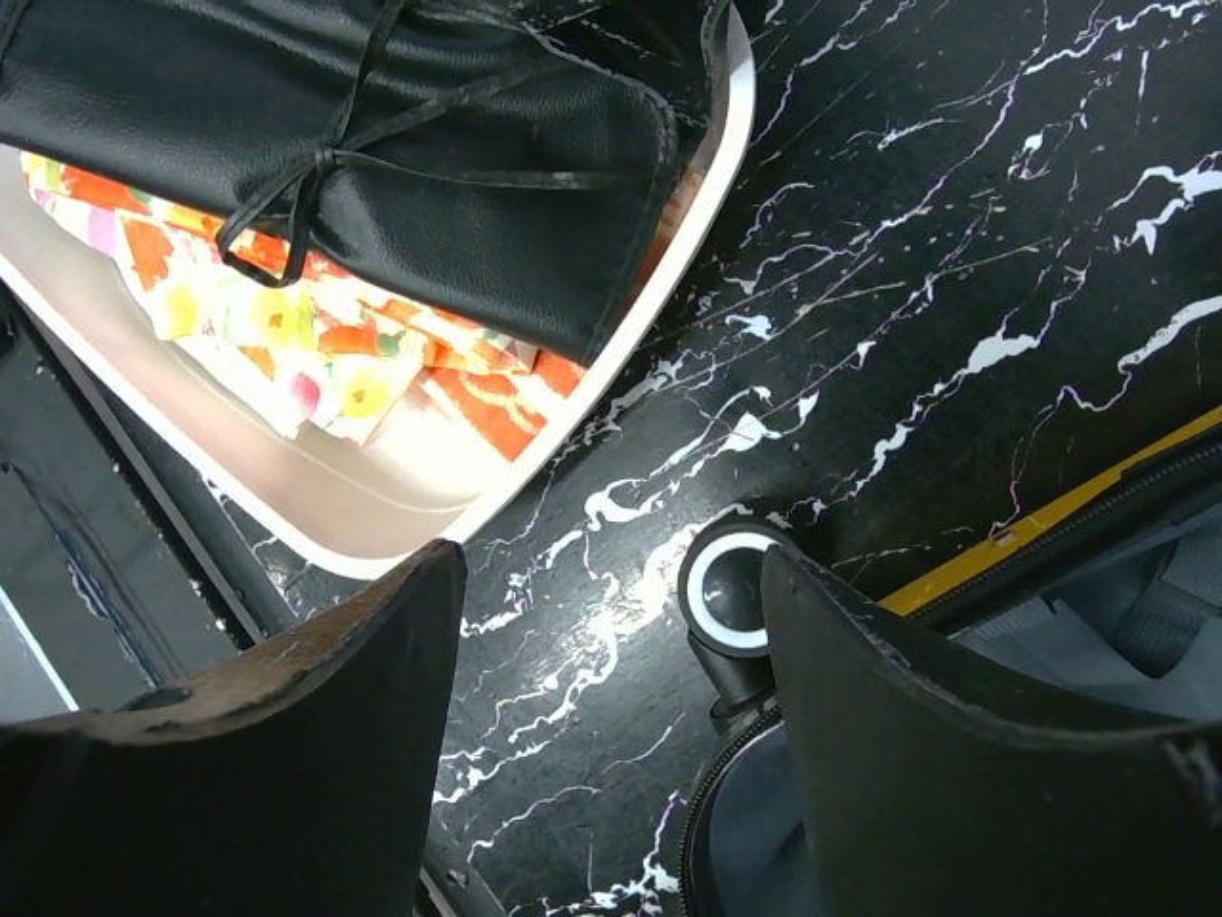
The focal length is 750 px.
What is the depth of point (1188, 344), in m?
0.292
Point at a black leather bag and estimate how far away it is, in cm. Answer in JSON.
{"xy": [485, 153], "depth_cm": 26.4}
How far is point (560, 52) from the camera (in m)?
0.255
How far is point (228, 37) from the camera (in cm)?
25.9
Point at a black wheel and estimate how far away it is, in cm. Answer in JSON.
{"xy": [718, 572], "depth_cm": 29.6}
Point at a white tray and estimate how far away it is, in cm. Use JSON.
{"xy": [350, 507], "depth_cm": 34.5}
